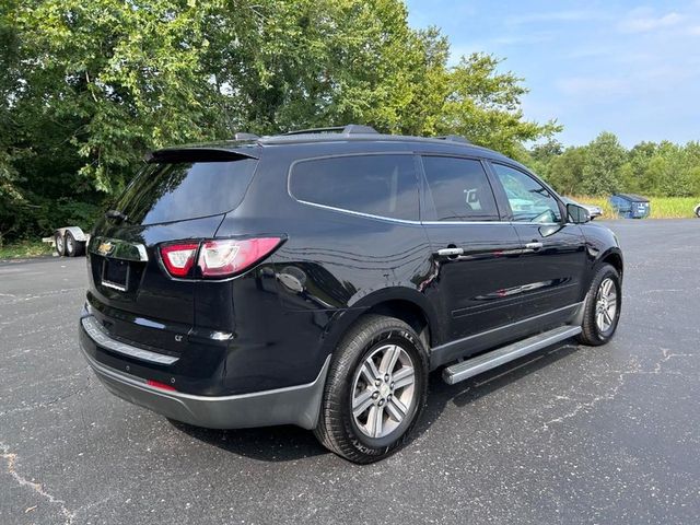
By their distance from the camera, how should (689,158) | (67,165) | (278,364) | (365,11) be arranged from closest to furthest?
(278,364), (67,165), (365,11), (689,158)

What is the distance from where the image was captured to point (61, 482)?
2699mm

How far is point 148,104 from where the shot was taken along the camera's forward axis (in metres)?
13.9

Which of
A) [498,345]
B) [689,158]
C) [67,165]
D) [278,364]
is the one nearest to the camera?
[278,364]

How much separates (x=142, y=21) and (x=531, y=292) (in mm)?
12508

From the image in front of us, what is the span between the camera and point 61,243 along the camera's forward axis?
13.1 m

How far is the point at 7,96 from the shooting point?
46.4 feet

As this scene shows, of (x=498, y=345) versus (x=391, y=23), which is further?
(x=391, y=23)

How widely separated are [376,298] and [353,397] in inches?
22.0

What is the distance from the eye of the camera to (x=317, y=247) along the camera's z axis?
2.61m

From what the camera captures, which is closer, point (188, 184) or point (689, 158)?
point (188, 184)

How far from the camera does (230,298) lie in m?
2.37

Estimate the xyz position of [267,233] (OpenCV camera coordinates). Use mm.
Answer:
(-398, -140, 2475)

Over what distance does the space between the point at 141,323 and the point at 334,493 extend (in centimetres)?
132

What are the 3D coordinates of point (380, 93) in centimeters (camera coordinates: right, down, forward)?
(133, -745, 2264)

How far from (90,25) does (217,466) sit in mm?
13512

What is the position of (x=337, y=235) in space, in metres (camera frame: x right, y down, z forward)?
(-0.07, -0.14, 2.71)

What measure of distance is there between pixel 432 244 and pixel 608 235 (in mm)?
2795

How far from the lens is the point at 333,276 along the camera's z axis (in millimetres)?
2648

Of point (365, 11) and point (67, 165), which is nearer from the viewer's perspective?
point (67, 165)

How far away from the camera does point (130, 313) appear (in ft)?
8.95

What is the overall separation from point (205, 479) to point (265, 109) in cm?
2213

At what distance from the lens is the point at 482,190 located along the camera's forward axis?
380 cm
